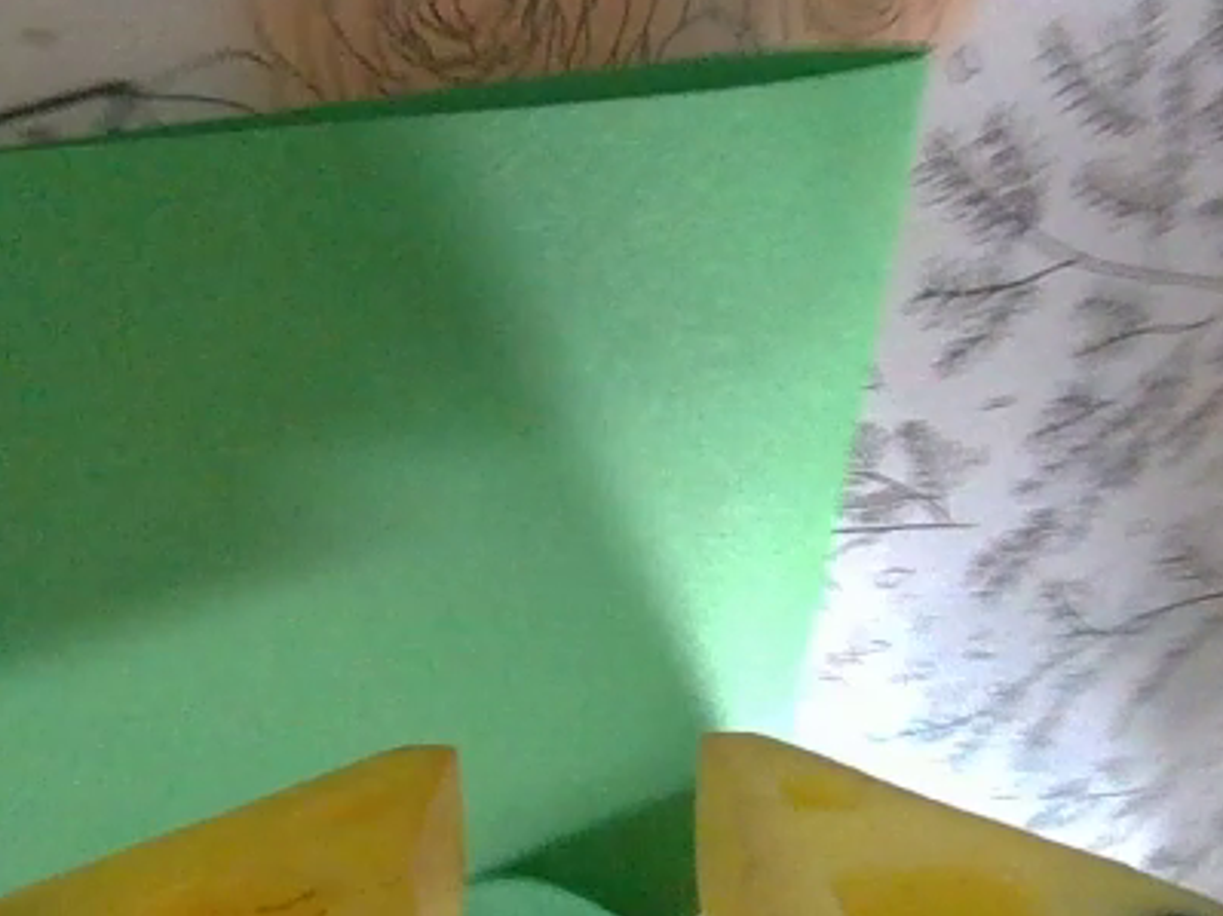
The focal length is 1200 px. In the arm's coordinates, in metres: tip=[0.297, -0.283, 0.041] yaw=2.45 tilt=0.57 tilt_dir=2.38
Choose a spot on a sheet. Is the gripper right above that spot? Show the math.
Sheet: at (366, 451)
Where the gripper would land: (409, 592)
Offset right in the image: about -0.003 m
Offset up in the image: about 0.018 m
Image right, in the arm's axes = (cos(yaw), sin(yaw)) = (cos(2.45), sin(2.45)) = (-0.770, 0.638)
Image up, in the arm's axes = (-sin(yaw), cos(yaw)) = (-0.638, -0.770)
Move = offset right * image right + offset up * image up = -0.003 * (-0.770, 0.638) + 0.018 * (-0.638, -0.770) = (-0.009, -0.016) m
Target = tip + move = (0.297, -0.283) + (-0.009, -0.016) = (0.288, -0.299) m
Length of the move = sqrt((-0.009)^2 + (-0.016)^2) = 0.018 m
Lined up (within 0.02 m)? 0.018 < 0.02, so yes
